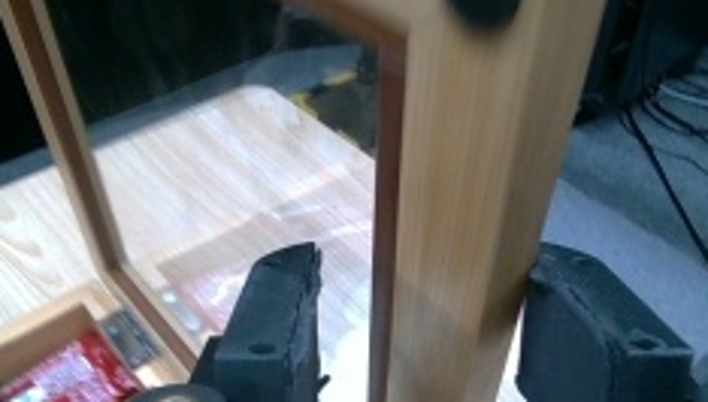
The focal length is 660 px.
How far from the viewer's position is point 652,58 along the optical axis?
1.635 meters

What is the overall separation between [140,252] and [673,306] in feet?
3.930

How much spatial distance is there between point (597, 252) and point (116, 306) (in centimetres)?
121.6

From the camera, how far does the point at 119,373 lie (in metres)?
0.309

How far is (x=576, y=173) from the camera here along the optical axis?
1.557 meters

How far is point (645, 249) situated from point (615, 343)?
4.668ft

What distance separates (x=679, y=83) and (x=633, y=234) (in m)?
0.671

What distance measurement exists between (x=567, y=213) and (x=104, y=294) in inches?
50.17

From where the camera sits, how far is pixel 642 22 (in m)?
1.496

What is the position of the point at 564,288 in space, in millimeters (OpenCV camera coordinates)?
(27, 11, 85)

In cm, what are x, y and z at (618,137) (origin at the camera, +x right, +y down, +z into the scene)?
(66.7, -15.8, 165.6)

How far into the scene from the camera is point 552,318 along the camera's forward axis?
86mm

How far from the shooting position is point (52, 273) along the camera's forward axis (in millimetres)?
438

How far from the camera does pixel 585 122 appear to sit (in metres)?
1.705

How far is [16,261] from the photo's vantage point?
17.61 inches

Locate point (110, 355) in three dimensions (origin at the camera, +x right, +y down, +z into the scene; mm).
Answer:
(-119, 76, 318)

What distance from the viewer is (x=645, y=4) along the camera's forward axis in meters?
1.466
